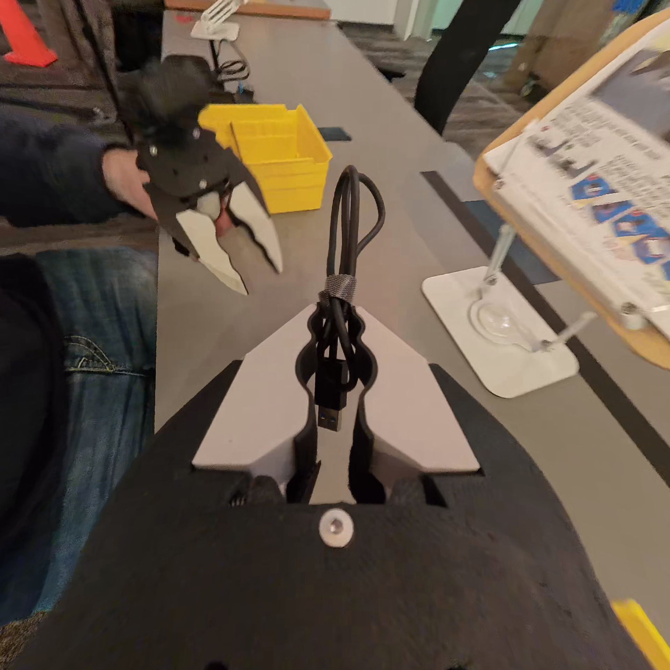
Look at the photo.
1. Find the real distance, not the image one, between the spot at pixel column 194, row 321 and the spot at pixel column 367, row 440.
387 millimeters
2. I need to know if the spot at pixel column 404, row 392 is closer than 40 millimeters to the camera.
no
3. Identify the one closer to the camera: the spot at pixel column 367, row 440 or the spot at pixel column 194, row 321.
the spot at pixel column 367, row 440
